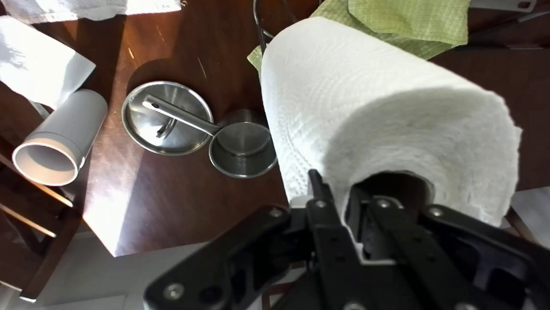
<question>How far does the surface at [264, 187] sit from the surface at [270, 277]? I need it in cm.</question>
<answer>74.5 centimeters</answer>
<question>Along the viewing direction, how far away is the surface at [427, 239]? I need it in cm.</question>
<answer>9.7 centimeters</answer>
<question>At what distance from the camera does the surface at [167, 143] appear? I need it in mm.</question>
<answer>727 millimeters</answer>
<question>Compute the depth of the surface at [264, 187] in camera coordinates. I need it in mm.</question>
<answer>862 millimeters</answer>
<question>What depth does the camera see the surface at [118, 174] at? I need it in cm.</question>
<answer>78.0 centimeters</answer>
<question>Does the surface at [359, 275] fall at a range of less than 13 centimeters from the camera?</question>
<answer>Yes</answer>
